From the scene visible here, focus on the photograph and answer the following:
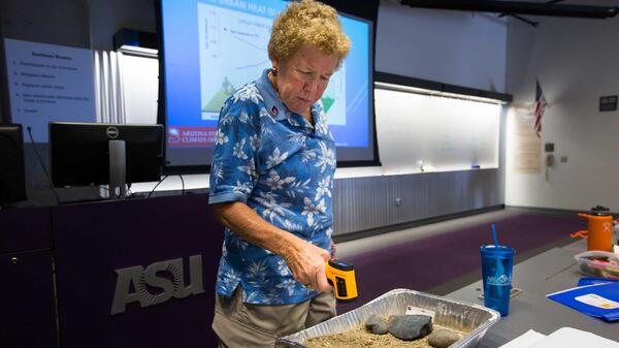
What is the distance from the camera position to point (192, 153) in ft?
9.59

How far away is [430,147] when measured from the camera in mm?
5223

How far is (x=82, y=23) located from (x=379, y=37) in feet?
9.89

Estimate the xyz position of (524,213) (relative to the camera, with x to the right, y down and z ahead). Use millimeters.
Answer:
(3360, 612, 6117)

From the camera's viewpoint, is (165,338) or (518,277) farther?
(165,338)

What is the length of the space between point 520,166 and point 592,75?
1.64 meters

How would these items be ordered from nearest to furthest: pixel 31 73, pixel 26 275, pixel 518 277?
pixel 518 277, pixel 26 275, pixel 31 73

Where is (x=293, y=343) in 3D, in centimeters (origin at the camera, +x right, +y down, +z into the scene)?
(-3, 28, 65)

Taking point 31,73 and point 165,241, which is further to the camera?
point 31,73

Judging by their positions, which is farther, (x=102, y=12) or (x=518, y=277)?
(x=102, y=12)

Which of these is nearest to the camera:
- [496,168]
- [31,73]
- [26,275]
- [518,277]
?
[518,277]

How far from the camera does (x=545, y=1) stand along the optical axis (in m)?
5.96

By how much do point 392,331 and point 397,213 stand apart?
4.12 meters

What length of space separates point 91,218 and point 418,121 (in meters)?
4.15

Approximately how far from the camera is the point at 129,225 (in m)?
1.80

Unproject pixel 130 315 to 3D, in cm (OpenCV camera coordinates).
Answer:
(-82, 64, 178)

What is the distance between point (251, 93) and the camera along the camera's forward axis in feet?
2.71

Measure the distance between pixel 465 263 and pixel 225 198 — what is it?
3.27 m

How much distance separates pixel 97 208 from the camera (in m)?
1.72

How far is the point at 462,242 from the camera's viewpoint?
430 centimetres

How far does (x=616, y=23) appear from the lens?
5.31 metres

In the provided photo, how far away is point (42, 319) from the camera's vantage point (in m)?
1.61

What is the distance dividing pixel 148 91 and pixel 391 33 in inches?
116
